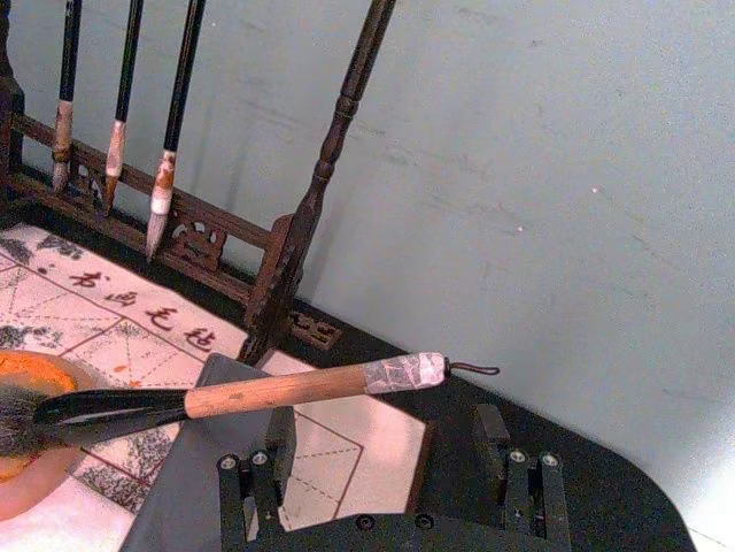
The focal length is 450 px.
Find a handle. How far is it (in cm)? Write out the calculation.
Pixel: (407, 373)
Edges: (186, 404), (445, 367)
Apparent size = √((445 - 186)² + (404 - 367)²) = 262 px
Physical size ≈ 11.2 cm
Depth = focal length · physical size / apparent size = 450 · 11.2 / 262 = 19.2 cm
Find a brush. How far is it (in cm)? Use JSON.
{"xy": [162, 196], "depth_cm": 30.1}
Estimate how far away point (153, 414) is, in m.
0.20
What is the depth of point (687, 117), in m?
0.32
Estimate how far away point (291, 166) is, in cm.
41.7
